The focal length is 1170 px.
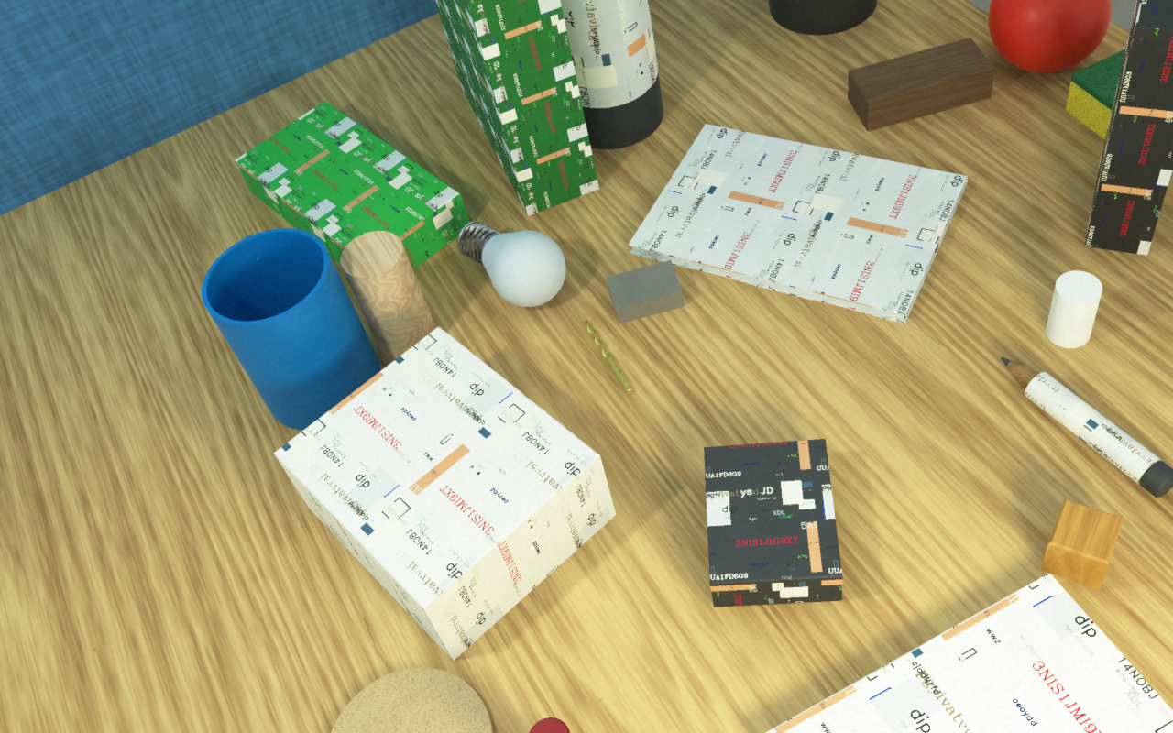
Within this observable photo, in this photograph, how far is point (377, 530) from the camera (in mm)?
634

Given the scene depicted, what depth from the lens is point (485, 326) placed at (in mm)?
803

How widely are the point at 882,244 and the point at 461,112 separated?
370 millimetres

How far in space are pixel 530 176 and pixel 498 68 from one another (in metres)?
0.10

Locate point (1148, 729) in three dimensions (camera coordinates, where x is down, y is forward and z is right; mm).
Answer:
(171, 552, 265)

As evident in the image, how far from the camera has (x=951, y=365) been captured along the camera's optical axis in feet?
2.36

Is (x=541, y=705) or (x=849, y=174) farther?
(x=849, y=174)

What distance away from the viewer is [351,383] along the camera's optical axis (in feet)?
2.48

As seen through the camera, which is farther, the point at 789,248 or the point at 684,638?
the point at 789,248

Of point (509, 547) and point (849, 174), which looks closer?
point (509, 547)

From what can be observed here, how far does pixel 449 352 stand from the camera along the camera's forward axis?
70.7cm

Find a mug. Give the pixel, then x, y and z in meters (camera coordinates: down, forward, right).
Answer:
(298, 340), at (-0.016, 0.705, -0.174)

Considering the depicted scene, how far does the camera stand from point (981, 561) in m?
0.63

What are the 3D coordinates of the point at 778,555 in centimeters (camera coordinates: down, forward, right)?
(10.1, 62.5, 10.3)

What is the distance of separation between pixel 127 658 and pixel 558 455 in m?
0.28

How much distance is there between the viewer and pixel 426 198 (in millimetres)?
843

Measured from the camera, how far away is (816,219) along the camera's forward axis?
0.80m

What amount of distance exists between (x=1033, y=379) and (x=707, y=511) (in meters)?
0.21
